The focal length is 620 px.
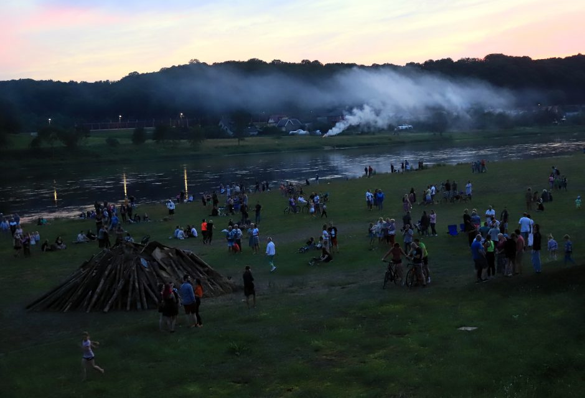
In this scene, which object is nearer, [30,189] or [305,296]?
[305,296]

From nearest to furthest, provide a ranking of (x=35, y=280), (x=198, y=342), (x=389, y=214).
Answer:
(x=198, y=342)
(x=35, y=280)
(x=389, y=214)

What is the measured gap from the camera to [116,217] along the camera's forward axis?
37812 mm

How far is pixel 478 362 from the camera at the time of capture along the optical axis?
12867 mm

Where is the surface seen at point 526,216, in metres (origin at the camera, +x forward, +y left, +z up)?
(23.23, -8.79, -0.67)

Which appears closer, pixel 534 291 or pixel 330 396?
pixel 330 396

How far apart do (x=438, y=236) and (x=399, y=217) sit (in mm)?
7237

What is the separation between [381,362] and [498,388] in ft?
8.62

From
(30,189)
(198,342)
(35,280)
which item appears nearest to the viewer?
(198,342)

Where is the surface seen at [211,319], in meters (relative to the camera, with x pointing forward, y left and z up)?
(18.30, 2.40, -3.56)

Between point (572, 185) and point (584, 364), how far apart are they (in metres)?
32.1

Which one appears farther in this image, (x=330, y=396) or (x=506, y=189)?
(x=506, y=189)

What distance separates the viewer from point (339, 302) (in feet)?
61.1

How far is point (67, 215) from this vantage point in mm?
52250

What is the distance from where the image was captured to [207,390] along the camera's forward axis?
1280cm

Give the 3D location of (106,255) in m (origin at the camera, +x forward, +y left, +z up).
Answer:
(22.45, 6.76, -2.06)

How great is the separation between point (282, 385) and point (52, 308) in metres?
12.1

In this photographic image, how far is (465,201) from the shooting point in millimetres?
38906

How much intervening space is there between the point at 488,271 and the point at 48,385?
12876 mm

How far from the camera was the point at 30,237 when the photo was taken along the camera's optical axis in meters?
34.9

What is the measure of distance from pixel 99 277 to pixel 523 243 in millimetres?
14276

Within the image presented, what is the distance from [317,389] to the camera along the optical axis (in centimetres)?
1237

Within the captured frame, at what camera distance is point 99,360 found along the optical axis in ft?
49.6
